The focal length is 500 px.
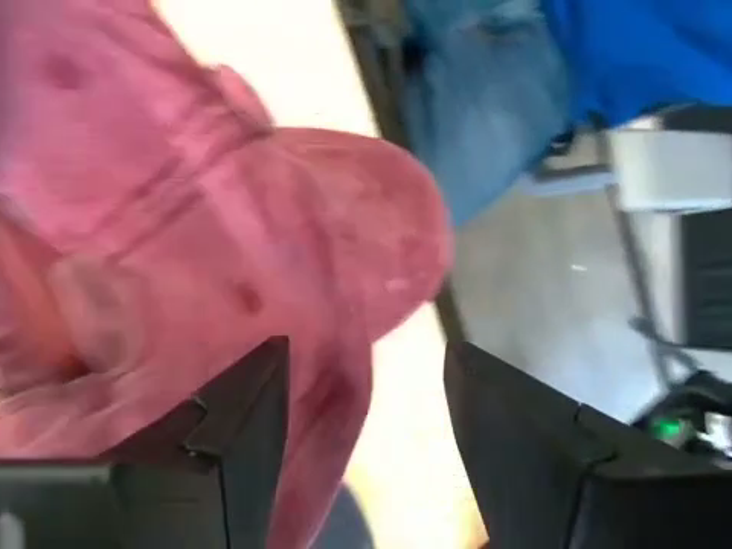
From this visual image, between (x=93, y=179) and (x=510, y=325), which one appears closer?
(x=93, y=179)

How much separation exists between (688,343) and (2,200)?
7.328ft

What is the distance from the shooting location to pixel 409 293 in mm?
311

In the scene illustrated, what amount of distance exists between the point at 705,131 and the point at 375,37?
0.565m

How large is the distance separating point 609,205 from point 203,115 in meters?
1.842

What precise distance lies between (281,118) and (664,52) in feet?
1.680

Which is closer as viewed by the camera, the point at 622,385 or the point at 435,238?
the point at 435,238

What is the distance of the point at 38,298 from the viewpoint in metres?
0.187

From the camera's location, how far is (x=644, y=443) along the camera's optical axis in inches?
2.64

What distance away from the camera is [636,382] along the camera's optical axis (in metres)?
1.870

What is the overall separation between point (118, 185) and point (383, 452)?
9.28 inches

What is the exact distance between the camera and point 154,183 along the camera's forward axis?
224 millimetres

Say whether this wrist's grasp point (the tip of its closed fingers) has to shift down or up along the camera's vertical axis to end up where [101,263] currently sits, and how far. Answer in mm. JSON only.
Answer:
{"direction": "up", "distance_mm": 25}

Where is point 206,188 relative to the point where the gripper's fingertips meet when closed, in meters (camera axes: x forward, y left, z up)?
(0.124, 0.080, 0.062)

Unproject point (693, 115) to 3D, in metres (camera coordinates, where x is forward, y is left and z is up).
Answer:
(0.706, -0.450, 0.220)

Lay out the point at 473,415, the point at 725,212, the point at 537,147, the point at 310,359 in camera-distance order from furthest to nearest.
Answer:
the point at 725,212
the point at 537,147
the point at 310,359
the point at 473,415

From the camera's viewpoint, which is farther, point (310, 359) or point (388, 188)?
point (388, 188)

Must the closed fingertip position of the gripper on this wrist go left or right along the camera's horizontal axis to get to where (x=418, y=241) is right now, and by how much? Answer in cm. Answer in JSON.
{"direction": "right", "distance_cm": 2.8}

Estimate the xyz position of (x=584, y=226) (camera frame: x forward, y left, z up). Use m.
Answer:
(1.733, -0.745, 0.164)

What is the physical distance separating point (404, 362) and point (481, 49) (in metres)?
0.455

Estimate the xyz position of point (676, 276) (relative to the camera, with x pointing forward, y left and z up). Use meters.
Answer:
(1.928, -1.168, -0.009)

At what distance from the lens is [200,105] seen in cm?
23.6

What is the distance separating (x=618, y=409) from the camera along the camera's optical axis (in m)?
1.811

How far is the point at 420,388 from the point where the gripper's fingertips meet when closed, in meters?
0.253

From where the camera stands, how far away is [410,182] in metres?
0.307

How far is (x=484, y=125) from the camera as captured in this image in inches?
25.10

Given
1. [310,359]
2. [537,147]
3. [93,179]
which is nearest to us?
[93,179]
